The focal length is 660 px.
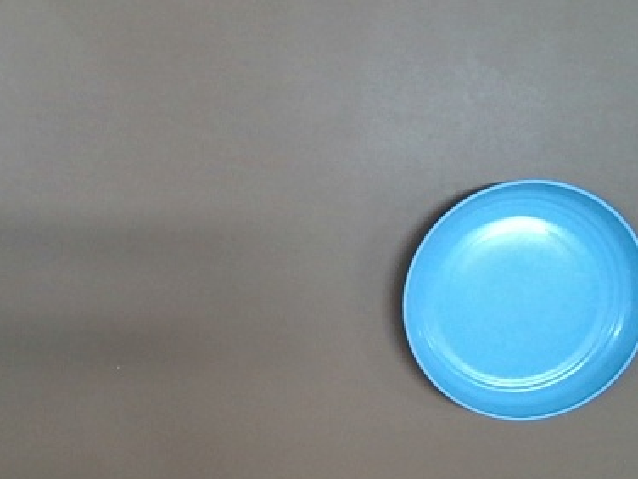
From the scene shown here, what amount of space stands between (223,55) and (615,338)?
0.394 m

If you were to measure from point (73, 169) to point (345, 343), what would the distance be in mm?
271

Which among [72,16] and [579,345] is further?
[579,345]

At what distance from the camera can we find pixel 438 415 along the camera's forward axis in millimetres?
570

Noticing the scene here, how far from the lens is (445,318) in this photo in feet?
1.815

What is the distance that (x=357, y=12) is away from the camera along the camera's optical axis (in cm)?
53.3

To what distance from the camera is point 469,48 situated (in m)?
0.539

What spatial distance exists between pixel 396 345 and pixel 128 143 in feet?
0.922

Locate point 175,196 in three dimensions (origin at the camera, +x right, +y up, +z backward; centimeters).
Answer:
(-12.0, 3.6, -54.1)

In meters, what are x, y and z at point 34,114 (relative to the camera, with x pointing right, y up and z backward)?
(-0.235, 0.103, -0.529)

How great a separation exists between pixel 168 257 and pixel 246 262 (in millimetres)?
66

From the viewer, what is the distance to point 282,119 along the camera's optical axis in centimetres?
53.9

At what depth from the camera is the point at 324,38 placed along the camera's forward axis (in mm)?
534

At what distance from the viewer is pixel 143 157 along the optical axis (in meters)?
0.537

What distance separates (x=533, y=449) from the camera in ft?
1.892

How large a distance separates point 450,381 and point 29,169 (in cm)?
39.3

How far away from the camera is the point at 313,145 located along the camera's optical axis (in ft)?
1.778

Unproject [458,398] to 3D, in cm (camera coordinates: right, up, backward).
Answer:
(11.5, -13.1, -54.6)

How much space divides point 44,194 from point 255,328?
210mm
